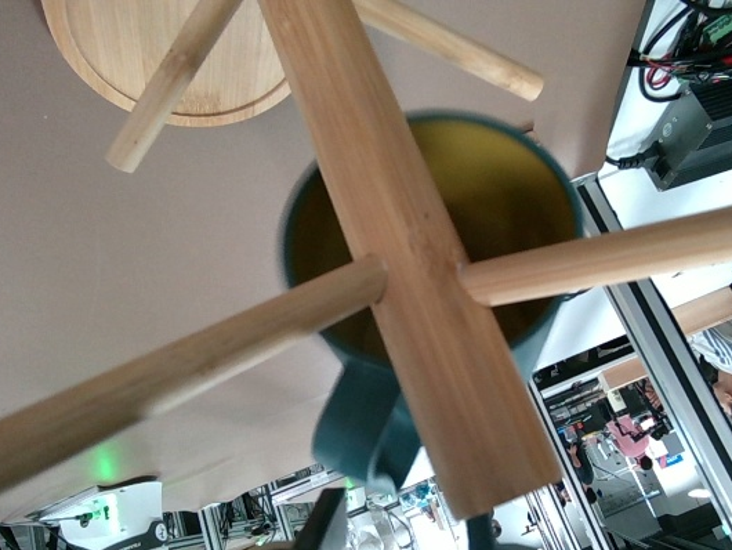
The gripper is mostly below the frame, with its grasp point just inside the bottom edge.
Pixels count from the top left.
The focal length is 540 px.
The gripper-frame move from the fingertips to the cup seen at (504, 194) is 3.0 centimeters right, 10.4 centimeters up and 0.1 centimeters back.
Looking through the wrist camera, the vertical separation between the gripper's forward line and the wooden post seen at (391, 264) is 8.2 centimeters up.
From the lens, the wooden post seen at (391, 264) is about 11.2 centimeters away.
